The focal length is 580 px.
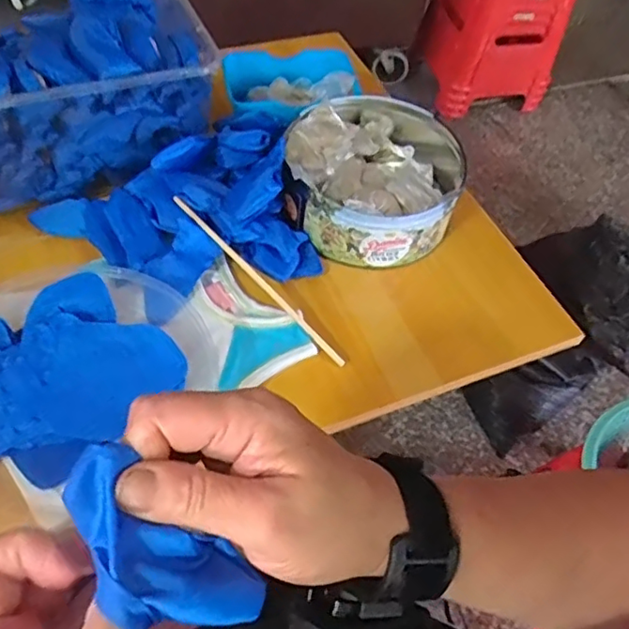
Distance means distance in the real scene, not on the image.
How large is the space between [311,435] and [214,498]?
4.6 cm

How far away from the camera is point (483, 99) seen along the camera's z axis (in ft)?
5.023

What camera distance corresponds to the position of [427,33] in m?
1.453

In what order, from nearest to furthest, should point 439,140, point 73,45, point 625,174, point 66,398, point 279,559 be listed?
point 279,559 < point 66,398 < point 73,45 < point 439,140 < point 625,174

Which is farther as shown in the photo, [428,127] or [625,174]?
[625,174]

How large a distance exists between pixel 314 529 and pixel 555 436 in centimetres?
90.9

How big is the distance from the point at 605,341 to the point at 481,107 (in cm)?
86.8

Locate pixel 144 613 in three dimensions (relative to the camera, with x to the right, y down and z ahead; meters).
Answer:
(-0.059, 0.103, 0.199)

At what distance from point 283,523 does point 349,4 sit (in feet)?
4.453

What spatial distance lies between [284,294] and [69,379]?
0.203m

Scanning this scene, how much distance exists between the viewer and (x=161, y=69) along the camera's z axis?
1.774 ft

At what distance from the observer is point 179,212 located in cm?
54.8

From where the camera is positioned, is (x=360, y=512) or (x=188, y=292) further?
(x=188, y=292)

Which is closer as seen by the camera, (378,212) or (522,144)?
(378,212)

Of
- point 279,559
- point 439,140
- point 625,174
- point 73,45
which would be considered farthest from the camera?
point 625,174

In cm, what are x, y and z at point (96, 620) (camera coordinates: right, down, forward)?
(-7.5, 10.5, 19.8)

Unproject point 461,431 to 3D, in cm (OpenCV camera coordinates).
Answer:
(25.5, 20.3, 100.2)

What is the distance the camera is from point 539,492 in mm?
299

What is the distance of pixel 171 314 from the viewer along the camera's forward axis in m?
0.514

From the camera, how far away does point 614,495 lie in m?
0.310

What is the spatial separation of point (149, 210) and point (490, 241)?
0.351 m

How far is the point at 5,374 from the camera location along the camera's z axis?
0.459 metres

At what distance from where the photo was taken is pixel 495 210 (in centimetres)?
133.5
